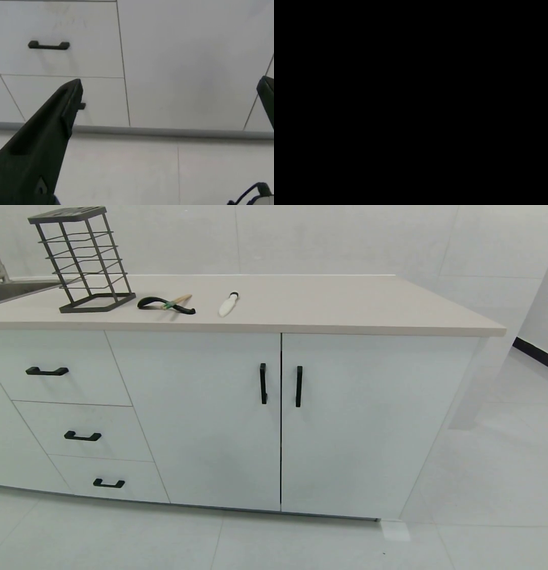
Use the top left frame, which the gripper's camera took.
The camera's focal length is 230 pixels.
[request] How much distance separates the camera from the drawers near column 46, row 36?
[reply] 60.9 cm
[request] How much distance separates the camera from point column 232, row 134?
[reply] 86.2 cm
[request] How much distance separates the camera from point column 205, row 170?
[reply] 78.6 cm
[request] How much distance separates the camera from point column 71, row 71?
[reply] 67.5 cm
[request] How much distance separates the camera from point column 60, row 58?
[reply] 64.9 cm
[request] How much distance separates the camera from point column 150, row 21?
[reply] 54.6 cm
